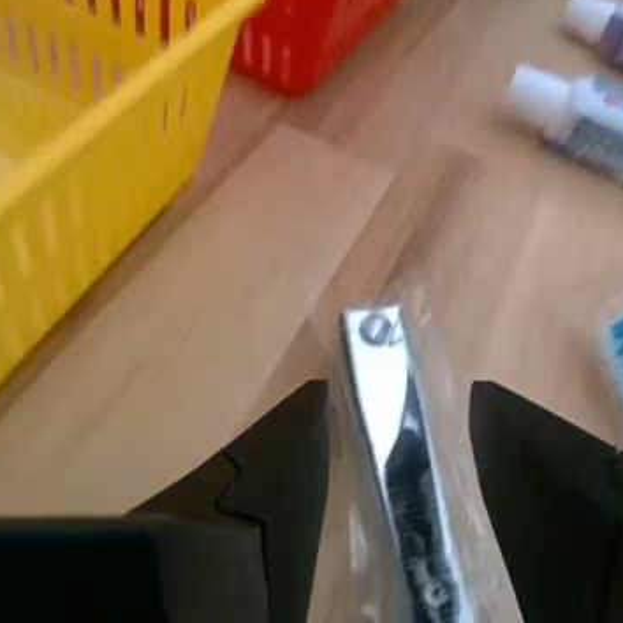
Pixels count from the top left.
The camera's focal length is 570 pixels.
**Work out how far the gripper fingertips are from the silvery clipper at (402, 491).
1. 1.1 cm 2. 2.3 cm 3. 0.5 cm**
2

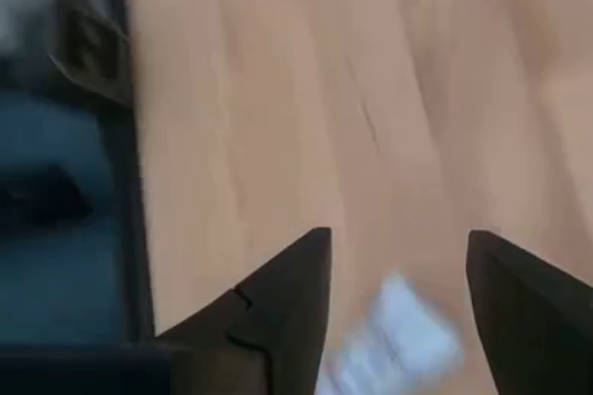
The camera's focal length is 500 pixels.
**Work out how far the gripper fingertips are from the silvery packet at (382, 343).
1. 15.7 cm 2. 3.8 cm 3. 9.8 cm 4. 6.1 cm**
3

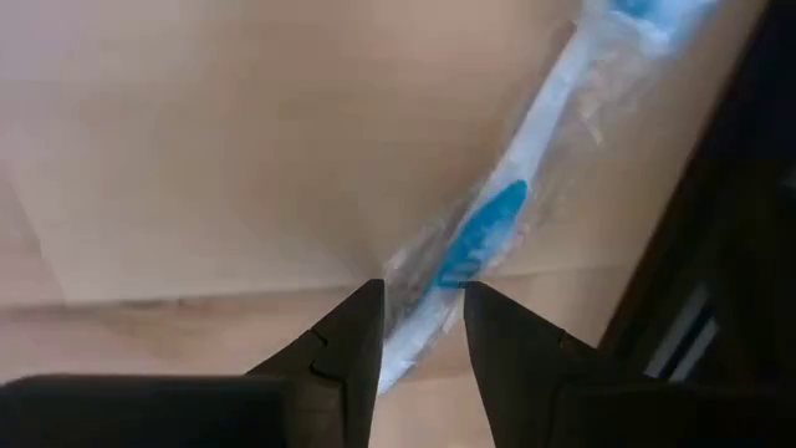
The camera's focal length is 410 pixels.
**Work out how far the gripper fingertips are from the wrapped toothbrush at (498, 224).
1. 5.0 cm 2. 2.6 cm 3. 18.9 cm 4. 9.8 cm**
2

